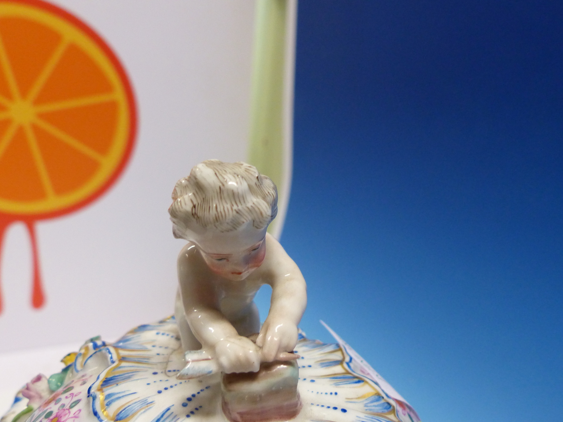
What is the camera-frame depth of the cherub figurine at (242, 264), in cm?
10.4
